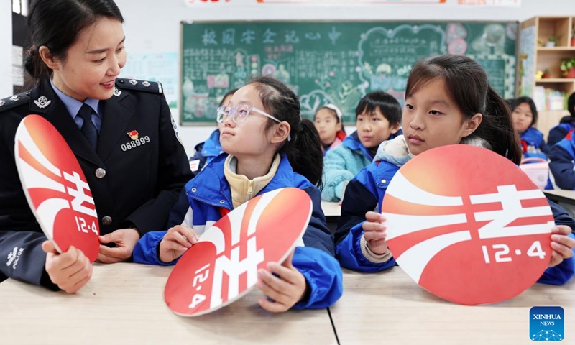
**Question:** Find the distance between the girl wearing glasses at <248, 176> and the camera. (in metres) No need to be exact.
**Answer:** About 1.85 metres.

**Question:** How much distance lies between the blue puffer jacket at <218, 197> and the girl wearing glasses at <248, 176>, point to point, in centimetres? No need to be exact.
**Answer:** About 12 centimetres.

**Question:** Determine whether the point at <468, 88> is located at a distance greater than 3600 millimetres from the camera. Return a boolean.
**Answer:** False

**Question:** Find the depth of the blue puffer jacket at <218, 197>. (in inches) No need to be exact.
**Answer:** About 70 inches.

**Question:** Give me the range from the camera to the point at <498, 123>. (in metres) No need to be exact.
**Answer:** About 1.90 metres.

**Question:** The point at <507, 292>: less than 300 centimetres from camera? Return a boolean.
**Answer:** True

